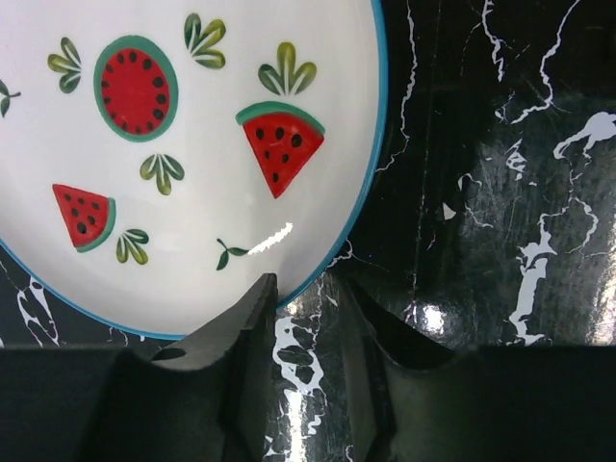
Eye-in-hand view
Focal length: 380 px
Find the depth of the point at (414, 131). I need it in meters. 0.139m.
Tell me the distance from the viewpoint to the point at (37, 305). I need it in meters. 0.222m.
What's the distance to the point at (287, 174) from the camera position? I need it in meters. 0.150m.
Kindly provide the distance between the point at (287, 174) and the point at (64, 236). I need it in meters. 0.122m.
